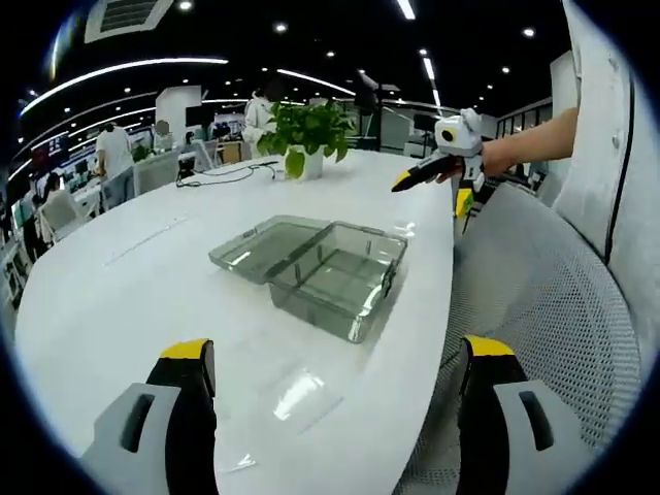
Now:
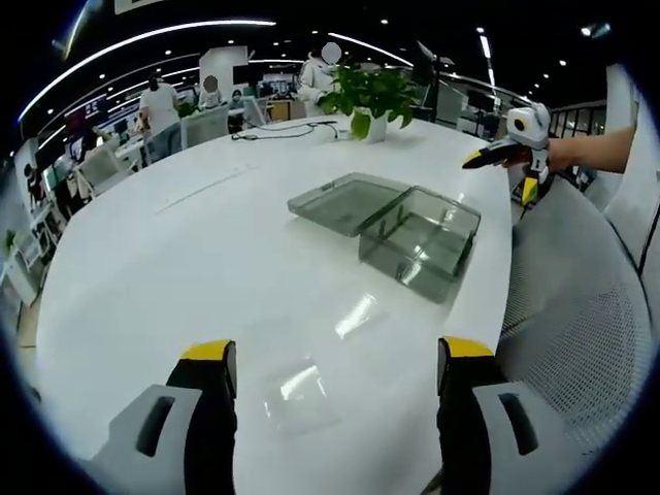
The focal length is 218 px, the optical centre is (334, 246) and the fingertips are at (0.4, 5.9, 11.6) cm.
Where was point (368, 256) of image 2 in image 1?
[285, 302]
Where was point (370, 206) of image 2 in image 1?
[284, 251]
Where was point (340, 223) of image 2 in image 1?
[253, 272]
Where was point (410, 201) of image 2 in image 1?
[332, 238]
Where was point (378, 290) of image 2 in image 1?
[295, 335]
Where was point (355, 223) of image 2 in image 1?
[263, 271]
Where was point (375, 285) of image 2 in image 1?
[292, 330]
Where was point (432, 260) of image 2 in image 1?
[347, 300]
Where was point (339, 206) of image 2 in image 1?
[257, 253]
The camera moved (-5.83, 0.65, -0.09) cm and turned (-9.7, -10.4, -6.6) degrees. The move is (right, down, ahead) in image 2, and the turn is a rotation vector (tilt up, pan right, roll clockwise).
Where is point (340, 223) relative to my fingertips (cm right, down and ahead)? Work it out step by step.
In image 1: (253, 272)
Lens distortion: too large to triangulate
Estimated depth ≈ 26.2 cm
Right of the camera ≈ 0.8 cm
Down from the camera ≈ -2.9 cm
From the fingertips = (right, down, depth) − fingertips = (0.8, -2.9, 26.2) − (0.4, 5.9, 11.6) = (0.4, -8.8, 14.6) cm
Between the fingers? no
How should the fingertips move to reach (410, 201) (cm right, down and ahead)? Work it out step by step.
In image 1: (332, 238)
Lens distortion: too large to triangulate
Estimated depth ≈ 31.8 cm
Right of the camera ≈ 11.9 cm
Down from the camera ≈ -7.0 cm
From the fingertips = (right, down, depth) − fingertips = (11.9, -7.0, 31.8) − (0.4, 5.9, 11.6) = (11.5, -12.9, 20.2) cm
Between the fingers? no
